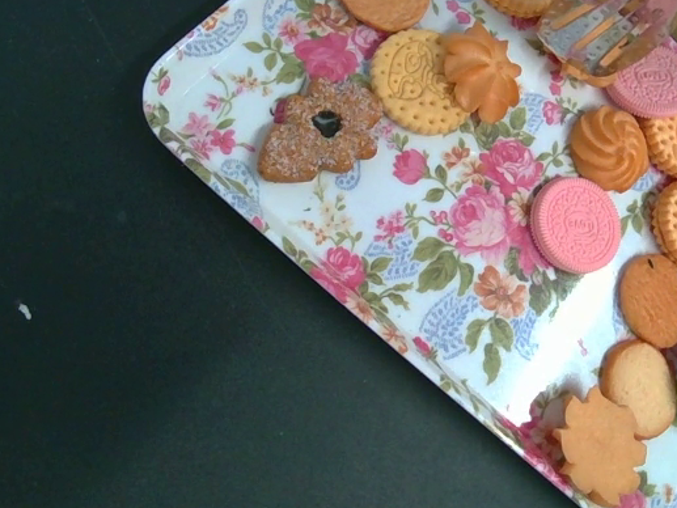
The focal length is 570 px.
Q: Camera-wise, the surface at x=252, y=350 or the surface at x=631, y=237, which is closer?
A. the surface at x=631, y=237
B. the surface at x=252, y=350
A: B.
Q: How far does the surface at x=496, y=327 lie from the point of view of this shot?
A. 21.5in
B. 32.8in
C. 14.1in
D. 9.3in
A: D.
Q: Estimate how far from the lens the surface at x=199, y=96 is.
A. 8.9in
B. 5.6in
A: A.
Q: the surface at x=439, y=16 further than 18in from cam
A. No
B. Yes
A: A.
